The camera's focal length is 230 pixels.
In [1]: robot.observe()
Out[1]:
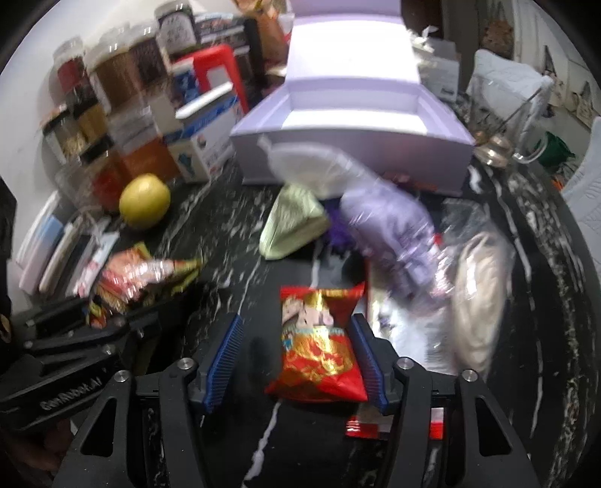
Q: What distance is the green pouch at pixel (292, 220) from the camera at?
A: 15.5 cm
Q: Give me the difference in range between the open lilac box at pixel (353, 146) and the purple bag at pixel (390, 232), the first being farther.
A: 6.1 cm
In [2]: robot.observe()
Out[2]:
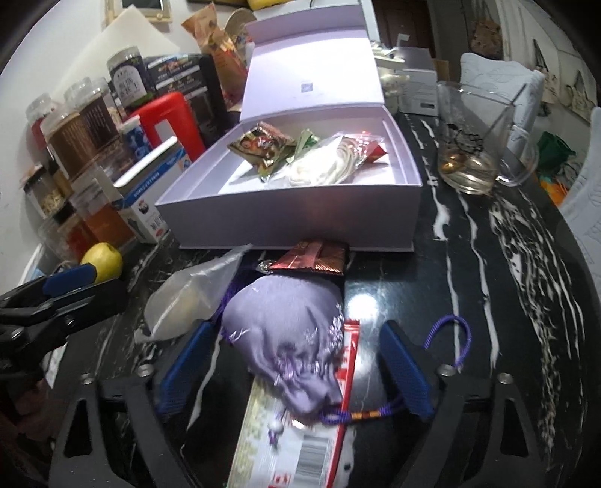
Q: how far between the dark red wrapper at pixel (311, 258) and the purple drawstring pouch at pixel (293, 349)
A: 5.4 cm
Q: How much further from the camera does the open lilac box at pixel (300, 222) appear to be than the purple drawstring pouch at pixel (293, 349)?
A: 6.9 cm
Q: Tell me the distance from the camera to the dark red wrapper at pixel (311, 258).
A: 13.1 cm
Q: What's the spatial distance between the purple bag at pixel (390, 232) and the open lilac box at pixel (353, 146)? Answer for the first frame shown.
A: 9.9 cm
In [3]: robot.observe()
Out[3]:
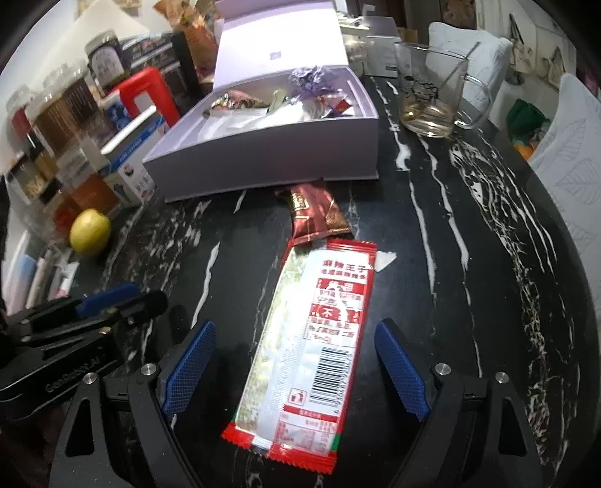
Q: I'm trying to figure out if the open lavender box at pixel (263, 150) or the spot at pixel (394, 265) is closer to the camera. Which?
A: the spot at pixel (394, 265)
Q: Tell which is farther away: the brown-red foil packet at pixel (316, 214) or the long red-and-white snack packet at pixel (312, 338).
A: the brown-red foil packet
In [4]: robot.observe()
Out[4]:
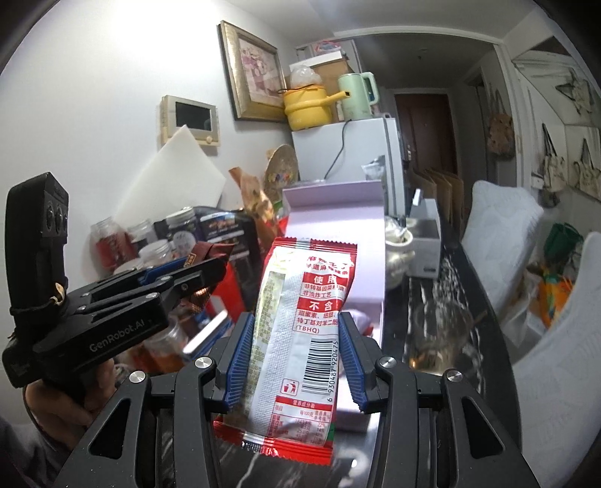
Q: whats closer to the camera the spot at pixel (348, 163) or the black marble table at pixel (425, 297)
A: the black marble table at pixel (425, 297)
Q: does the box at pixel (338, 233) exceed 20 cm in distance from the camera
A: yes
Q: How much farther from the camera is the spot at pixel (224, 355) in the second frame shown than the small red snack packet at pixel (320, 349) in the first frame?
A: 5.1 cm
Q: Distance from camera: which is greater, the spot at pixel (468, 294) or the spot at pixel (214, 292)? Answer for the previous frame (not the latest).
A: the spot at pixel (214, 292)
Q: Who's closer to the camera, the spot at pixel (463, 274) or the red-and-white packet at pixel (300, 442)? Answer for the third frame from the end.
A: the red-and-white packet at pixel (300, 442)
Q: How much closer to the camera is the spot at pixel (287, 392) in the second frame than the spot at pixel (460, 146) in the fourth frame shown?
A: 250.3 cm
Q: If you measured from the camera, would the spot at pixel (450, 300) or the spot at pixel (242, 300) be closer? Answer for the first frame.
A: the spot at pixel (450, 300)
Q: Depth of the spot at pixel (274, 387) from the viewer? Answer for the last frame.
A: 9.7 cm
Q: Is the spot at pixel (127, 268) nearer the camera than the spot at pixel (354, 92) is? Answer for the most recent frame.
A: yes
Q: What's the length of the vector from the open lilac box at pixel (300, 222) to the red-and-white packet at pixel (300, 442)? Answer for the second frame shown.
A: 14.0 cm
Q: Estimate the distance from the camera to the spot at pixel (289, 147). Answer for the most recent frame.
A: 76.5 cm
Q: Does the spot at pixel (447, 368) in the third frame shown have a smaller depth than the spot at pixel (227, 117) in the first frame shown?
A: yes
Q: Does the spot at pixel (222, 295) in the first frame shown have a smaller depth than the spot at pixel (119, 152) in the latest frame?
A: yes
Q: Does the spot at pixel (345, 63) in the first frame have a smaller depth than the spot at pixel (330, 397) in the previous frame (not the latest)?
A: no
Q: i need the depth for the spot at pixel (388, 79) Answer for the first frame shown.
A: 26.2 cm
